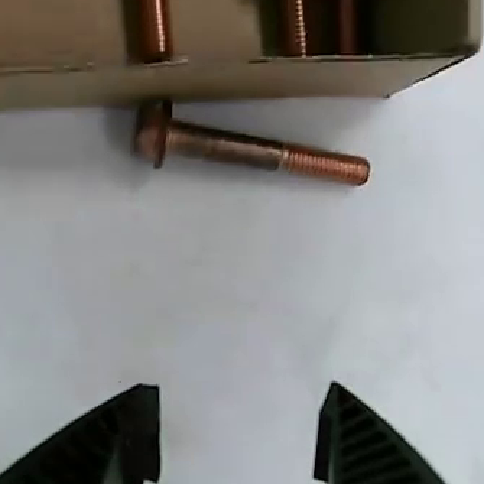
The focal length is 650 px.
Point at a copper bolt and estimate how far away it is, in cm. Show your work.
Position in the image: (250, 149)
Opposite edges: (136, 130), (368, 163)
Size in pixels = sqrt((368 - 136)**2 + (163 - 130)**2) = 234 px
Actual size ~ 7.5 cm
Depth = focal length * actual size / size in pixels = 650 * 7.5 / 234 = 20.8 cm
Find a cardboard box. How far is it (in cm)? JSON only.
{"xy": [18, 75], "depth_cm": 16.3}
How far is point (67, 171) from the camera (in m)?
0.212
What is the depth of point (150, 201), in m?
0.215
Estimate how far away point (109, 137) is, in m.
0.212
